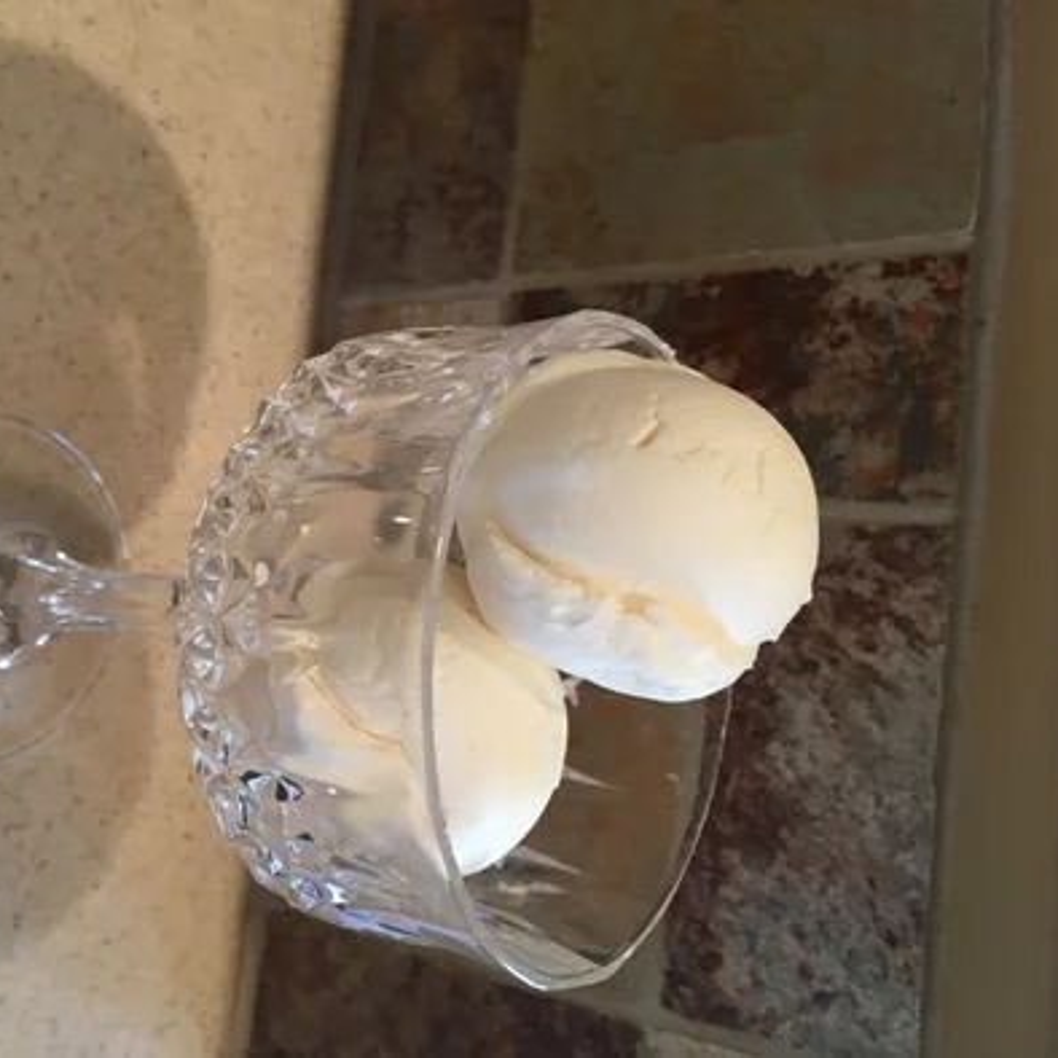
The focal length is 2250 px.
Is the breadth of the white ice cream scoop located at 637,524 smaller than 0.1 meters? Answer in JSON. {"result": true}
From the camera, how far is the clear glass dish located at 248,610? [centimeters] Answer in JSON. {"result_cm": 33.2}
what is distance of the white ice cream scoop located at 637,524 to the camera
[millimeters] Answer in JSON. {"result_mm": 314}
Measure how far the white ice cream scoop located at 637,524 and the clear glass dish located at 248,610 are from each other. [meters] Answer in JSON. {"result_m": 0.060}
